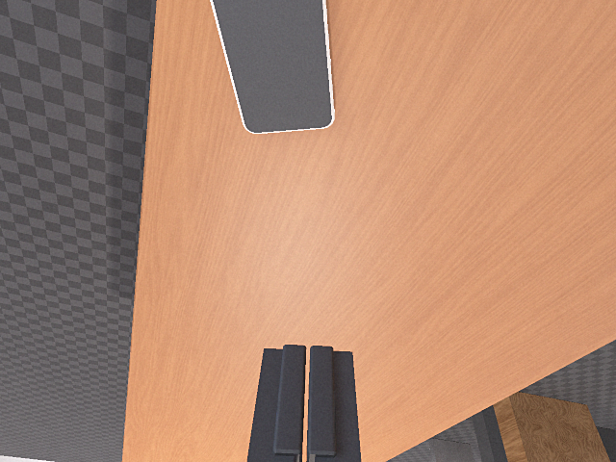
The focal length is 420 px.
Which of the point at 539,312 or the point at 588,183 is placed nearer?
the point at 588,183

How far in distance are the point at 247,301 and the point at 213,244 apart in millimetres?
113

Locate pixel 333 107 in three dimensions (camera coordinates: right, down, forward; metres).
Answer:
(0.019, -0.094, 0.318)

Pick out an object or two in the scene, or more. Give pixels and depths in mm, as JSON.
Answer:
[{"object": "phone", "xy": [278, 63], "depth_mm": 293}]

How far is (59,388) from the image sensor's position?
235.1 centimetres

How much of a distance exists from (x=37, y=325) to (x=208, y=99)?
1.94 metres

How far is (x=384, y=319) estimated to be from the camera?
21.80 inches

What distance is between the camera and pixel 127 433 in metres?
0.95

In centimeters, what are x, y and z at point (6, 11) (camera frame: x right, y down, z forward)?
(-62.3, -45.4, 86.1)

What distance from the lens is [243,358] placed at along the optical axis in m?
0.65

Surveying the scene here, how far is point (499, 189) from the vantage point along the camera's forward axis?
1.253 feet

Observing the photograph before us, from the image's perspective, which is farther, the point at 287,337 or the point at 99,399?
the point at 99,399

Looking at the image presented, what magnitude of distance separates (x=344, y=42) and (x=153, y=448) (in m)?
1.08

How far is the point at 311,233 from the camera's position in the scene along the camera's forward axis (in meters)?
0.43

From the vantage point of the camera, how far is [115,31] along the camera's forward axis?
88.5 centimetres

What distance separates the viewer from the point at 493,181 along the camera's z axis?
0.38 meters

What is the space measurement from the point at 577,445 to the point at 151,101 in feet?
8.44

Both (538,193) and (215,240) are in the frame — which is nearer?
(538,193)
